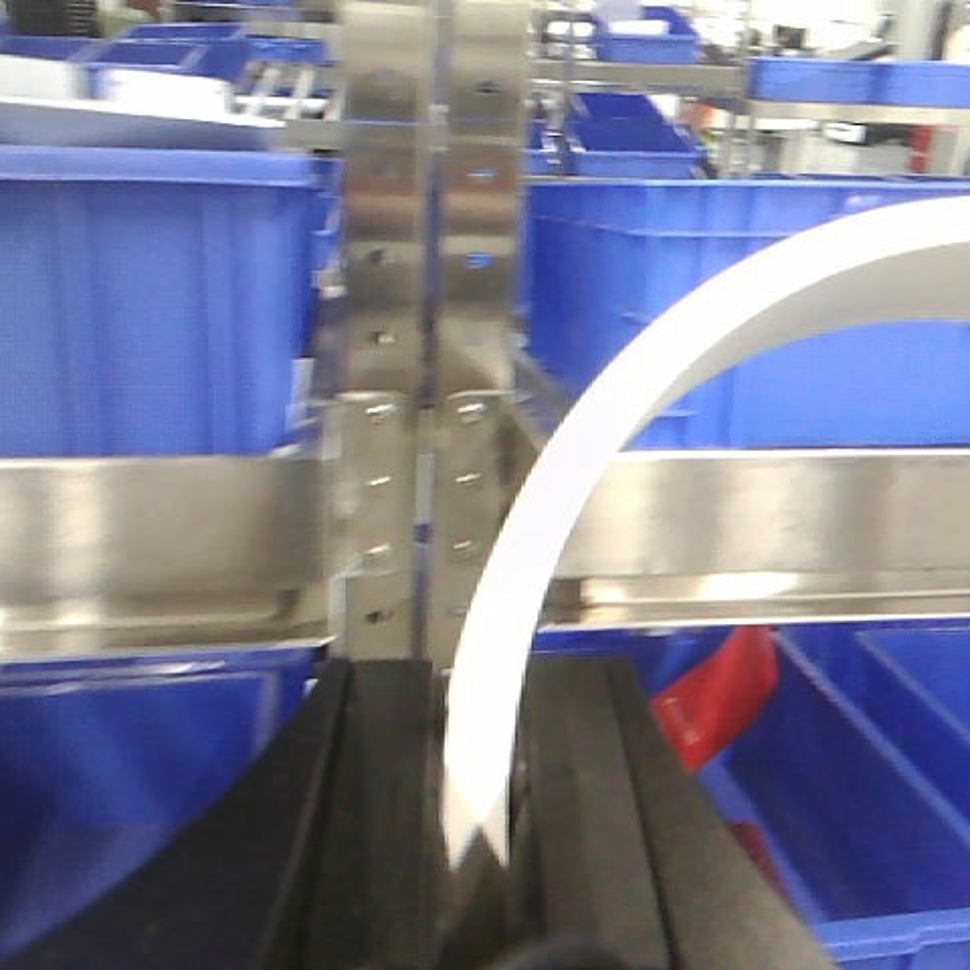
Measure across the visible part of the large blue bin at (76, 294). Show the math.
Actual size ≈ 14.2 cm
Endpoints: (76, 150), (76, 453)
Size in pixels = 453 − 150 = 303 px
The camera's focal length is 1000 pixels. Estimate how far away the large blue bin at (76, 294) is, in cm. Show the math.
Distance from the camera = focal length × actual size ÷ size in pixels = 1000 × 14.2 ÷ 303 = 46.9 cm
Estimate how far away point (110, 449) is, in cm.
47.6
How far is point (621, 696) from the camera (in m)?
0.10
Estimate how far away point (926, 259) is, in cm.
12.5
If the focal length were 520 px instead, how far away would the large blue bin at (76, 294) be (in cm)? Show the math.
Distance from the camera = focal length × actual size ÷ size in pixels = 520 × 14.2 ÷ 303 = 24.4 cm
